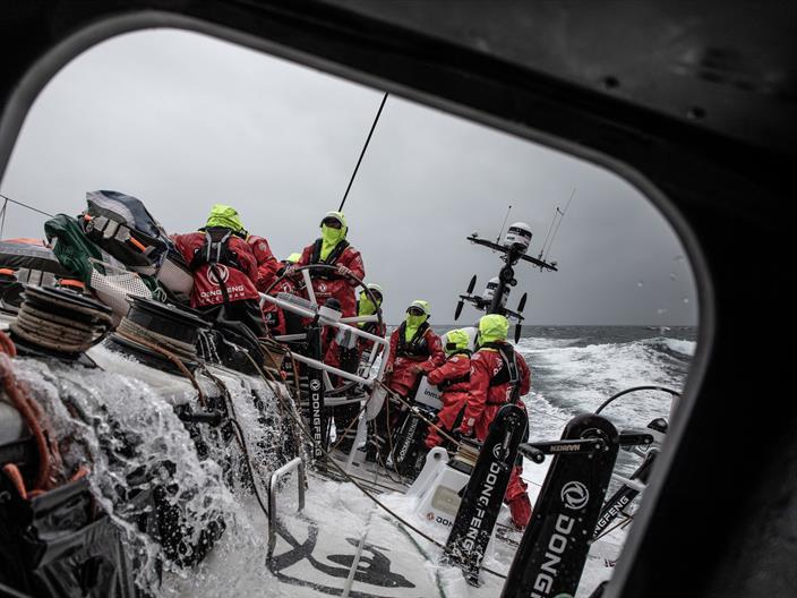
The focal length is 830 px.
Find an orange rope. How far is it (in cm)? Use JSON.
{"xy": [16, 398], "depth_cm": 262.2}
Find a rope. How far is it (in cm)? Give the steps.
Pixel: (377, 500)
Opposite edges: (293, 420), (506, 577)
Size in pixels = sqrt((506 - 293)**2 + (577 - 420)**2) = 265 px
Actual size ~ 130.9 cm
Depth = focal length * actual size / size in pixels = 830 * 130.9 / 265 = 410.0 cm
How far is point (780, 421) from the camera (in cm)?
196.7
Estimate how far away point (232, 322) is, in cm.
532.1
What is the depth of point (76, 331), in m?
3.034
